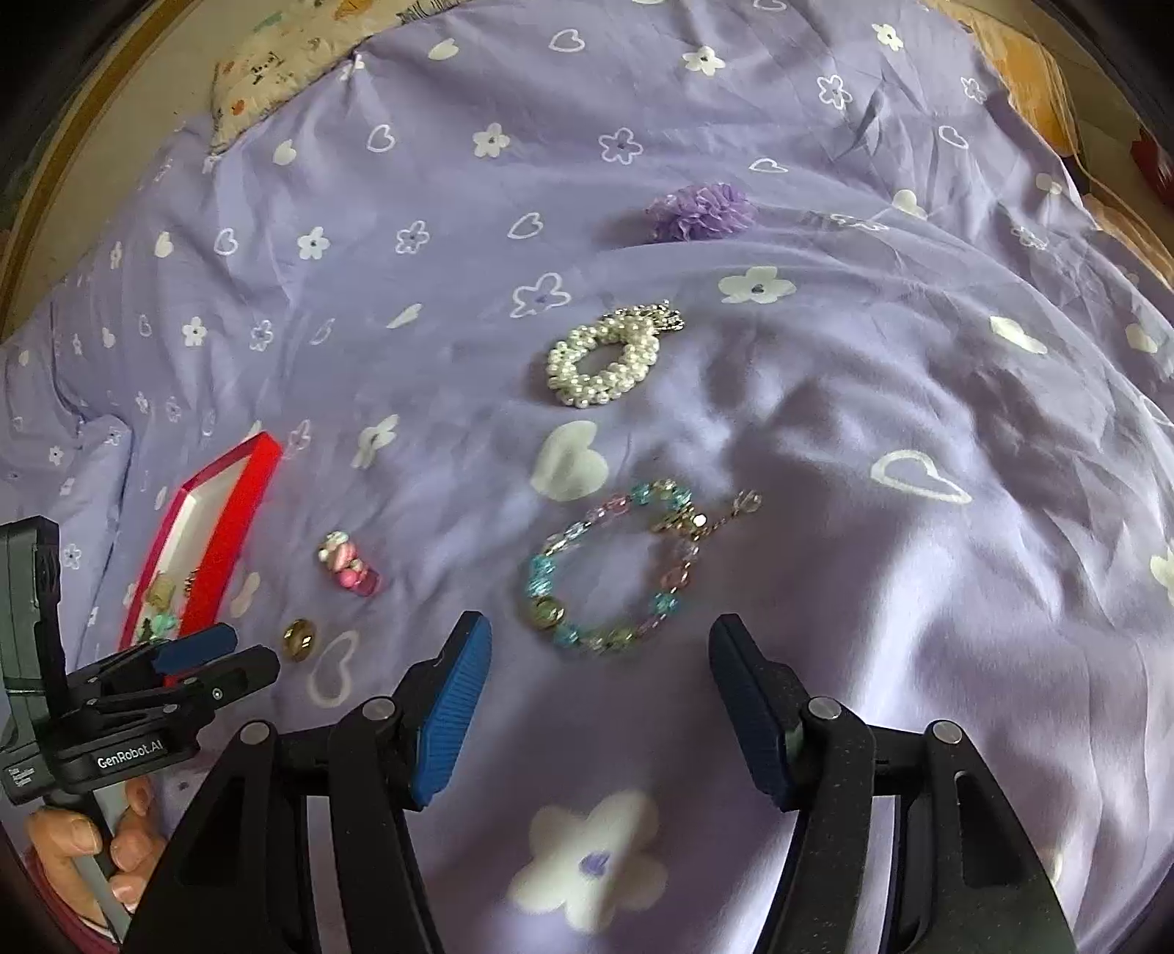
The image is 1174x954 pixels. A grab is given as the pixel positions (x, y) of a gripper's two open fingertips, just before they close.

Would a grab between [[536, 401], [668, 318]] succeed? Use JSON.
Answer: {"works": false, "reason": "slips"}

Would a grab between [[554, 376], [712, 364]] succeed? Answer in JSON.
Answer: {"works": false, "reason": "slips"}

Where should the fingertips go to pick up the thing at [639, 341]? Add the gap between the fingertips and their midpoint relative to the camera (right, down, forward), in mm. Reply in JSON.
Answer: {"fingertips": [[534, 365], [684, 351]], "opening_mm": 82, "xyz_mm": [4, -73, 218]}

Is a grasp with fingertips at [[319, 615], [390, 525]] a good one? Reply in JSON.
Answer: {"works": true}

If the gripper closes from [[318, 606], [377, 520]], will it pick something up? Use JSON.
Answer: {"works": true}

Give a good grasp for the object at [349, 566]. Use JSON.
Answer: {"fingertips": [[330, 598], [371, 534]]}

